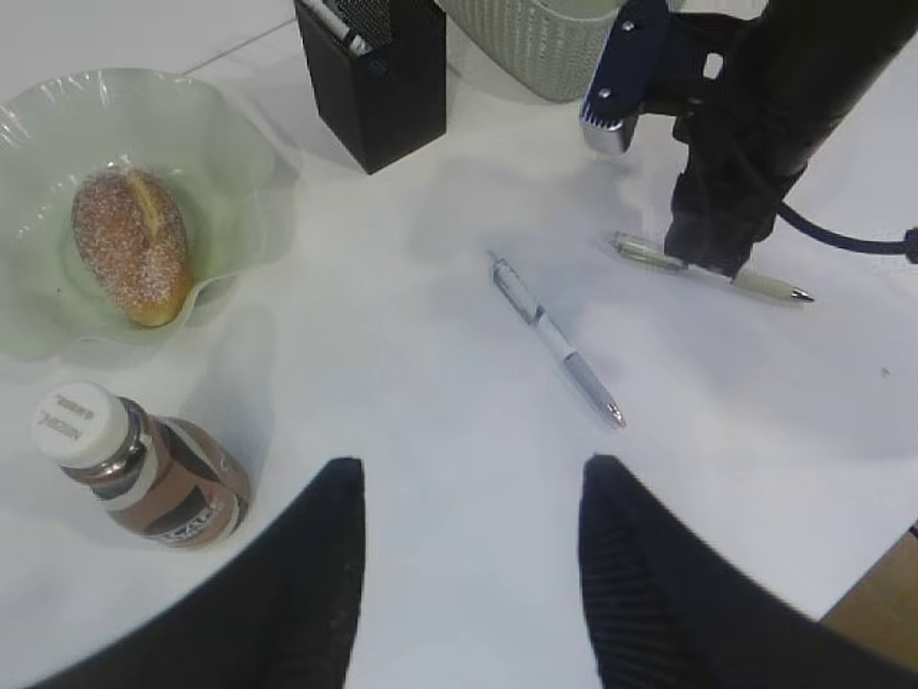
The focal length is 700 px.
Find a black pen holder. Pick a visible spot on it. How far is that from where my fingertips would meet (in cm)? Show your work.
Where the fingertips would meet: pixel (473, 506), depth: about 12.0 cm
Black pen holder: pixel (380, 99), depth: about 47.1 cm
Ahead = object depth - fingertip depth = 47.1 - 12.0 = 35.1 cm
Right of the fingertips: about -5.5 cm
Down from the fingertips: about -17.8 cm
Straight-line distance = sqrt(ahead^2 + right^2 + down^2) = sqrt(35.1^2 + (-5.5)^2 + (-17.8)^2) = 39.7 cm
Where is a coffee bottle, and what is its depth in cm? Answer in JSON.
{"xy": [164, 480], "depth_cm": 31.8}
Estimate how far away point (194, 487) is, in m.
0.338
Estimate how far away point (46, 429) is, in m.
0.268
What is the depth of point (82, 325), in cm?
46.2
